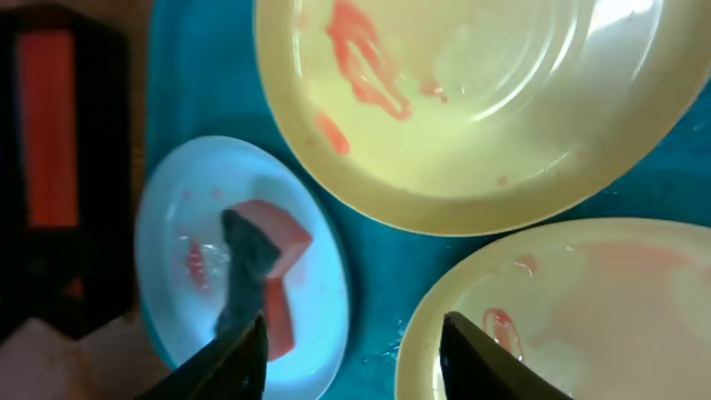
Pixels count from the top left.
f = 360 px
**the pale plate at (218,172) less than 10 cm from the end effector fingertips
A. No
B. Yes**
A.

